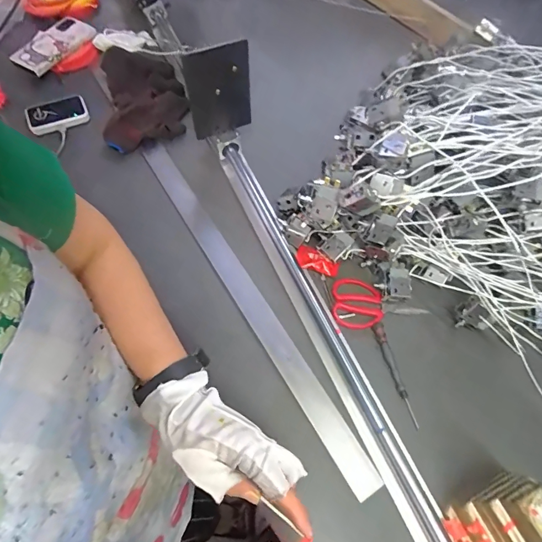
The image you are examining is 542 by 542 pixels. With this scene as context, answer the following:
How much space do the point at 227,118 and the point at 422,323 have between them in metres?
0.44

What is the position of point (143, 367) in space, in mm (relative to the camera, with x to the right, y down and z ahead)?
(-118, 89, 359)

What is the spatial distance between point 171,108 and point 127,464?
618mm

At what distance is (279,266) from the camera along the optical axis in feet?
1.96

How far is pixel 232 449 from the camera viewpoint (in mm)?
310

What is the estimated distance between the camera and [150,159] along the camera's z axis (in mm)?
689

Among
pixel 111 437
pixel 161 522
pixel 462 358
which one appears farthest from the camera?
pixel 462 358

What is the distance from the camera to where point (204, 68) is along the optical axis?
565 millimetres

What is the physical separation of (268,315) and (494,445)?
1.114 feet

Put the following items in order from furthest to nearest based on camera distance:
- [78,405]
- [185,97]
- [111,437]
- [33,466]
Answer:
[185,97], [111,437], [78,405], [33,466]

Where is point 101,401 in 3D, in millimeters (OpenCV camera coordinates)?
(-140, 108, 322)

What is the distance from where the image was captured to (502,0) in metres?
1.13

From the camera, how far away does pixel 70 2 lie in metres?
0.89

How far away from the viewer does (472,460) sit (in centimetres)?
50.2

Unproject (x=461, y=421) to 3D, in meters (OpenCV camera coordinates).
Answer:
(0.260, 0.205, 0.531)

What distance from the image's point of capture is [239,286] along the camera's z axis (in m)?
0.58

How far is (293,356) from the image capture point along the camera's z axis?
21.00 inches

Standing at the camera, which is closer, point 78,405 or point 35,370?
point 35,370

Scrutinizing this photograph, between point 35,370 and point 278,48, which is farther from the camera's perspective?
point 278,48

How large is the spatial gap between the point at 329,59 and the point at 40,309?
0.78m

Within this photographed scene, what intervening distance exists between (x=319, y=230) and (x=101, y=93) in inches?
21.13

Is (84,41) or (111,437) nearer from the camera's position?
(111,437)

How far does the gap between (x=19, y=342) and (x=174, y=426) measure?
14.8 cm
